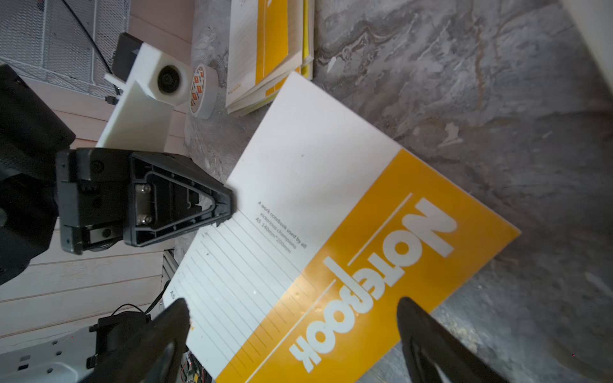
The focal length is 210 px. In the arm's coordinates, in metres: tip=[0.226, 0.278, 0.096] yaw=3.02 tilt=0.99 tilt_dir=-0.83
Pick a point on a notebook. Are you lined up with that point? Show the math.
Notebook: at (332, 198)
Where the gripper would land if lowered vertically: (352, 290)
Error right in the image ≈ -0.006 m
Error up in the image ≈ 0.049 m
Image right, in the arm's axes = (cos(yaw), sin(yaw)) = (cos(3.02), sin(3.02)) = (-0.993, 0.121)
Image up, in the arm's axes = (-sin(yaw), cos(yaw)) = (-0.121, -0.993)
Move = error right × image right + error up × image up = -0.006 × (-0.993, 0.121) + 0.049 × (-0.121, -0.993) = (0.000, -0.049) m
Target = tip + move = (0.226, 0.278) + (0.000, -0.049) = (0.226, 0.229) m
Length of the move = √(0.000² + (-0.049)²) = 0.049 m
Lined up (within 0.02 m)? 0.049 ≥ 0.02, so no
